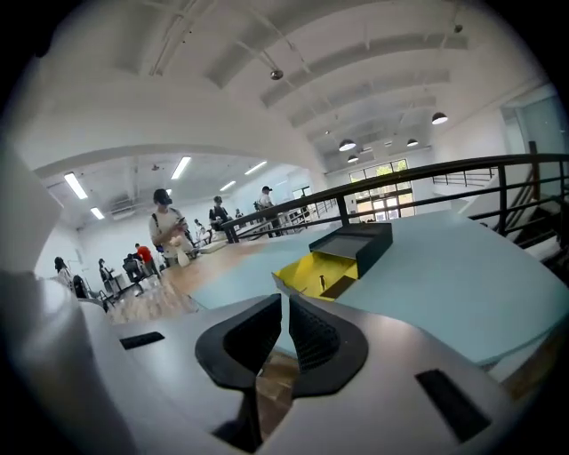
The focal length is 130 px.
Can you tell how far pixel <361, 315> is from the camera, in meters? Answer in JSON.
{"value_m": 0.06}
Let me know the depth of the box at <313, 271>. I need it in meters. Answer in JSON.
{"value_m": 0.45}
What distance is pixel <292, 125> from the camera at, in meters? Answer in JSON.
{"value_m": 3.83}
